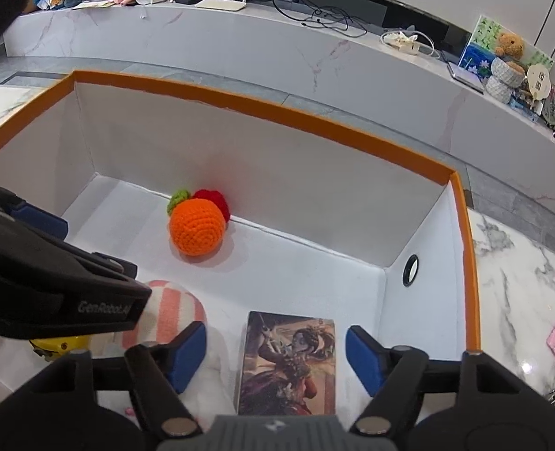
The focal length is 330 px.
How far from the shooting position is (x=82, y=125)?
241mm

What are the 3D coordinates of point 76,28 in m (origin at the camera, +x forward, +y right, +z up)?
(1.267, -1.049, 1.066)

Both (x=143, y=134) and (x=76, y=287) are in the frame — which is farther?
(x=143, y=134)

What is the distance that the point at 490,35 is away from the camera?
0.99 metres

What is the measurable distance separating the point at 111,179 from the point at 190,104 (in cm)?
13.2

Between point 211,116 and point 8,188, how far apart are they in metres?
0.16

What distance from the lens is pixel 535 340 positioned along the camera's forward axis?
245 millimetres

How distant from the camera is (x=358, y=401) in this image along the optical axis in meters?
0.19

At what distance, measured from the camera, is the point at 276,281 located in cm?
24.7

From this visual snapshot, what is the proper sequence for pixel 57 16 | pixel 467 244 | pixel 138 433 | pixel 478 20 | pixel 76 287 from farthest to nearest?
pixel 57 16
pixel 478 20
pixel 467 244
pixel 76 287
pixel 138 433

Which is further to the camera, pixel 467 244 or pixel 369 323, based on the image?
pixel 369 323

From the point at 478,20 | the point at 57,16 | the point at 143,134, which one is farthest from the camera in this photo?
the point at 57,16

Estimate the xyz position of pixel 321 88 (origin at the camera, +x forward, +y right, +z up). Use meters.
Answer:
(1.233, 0.175, 0.547)

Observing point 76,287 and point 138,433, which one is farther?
point 76,287

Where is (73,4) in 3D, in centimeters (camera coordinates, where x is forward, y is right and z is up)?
(121.1, -108.3, 121.9)

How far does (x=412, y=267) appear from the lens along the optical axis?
0.685ft

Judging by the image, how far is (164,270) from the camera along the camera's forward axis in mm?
239

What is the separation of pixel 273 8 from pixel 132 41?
670 millimetres

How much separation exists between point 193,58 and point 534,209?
1636 mm

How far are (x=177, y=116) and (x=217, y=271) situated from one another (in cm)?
11.8

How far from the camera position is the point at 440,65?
1118 mm

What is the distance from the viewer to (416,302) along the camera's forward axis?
18.5 cm

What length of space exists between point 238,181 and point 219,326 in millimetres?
104
